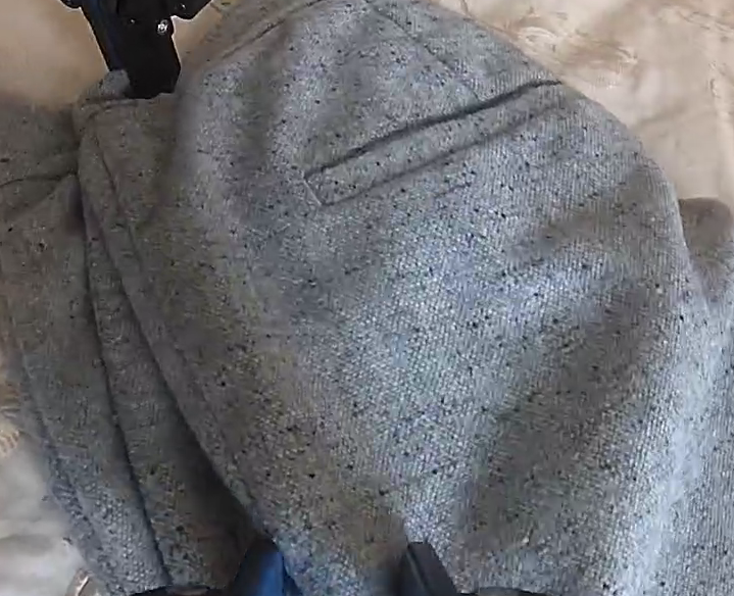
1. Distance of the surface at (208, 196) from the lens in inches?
About 7.8 in
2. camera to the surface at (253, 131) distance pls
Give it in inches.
About 8.5 in
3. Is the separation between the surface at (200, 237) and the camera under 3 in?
No
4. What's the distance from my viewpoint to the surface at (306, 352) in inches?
About 7.1 in
